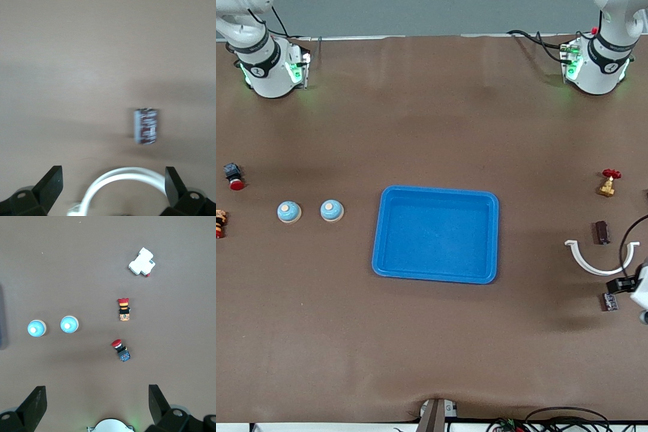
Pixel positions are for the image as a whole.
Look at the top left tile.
(1) What forward advance puts the fingertips level with the small grey-and-maroon cylindrical electrolytic capacitor at [146, 126]? Answer in a sentence.
Solution: Only counting the approach direction, the small grey-and-maroon cylindrical electrolytic capacitor at [146, 126] is forward of the fingertip plane by 0.074 m.
(2) Relative to the hand, does the small grey-and-maroon cylindrical electrolytic capacitor at [146, 126] fall on the left or right? Answer in a sentence.
Solution: The lateral correction needed for the small grey-and-maroon cylindrical electrolytic capacitor at [146, 126] is to the right.
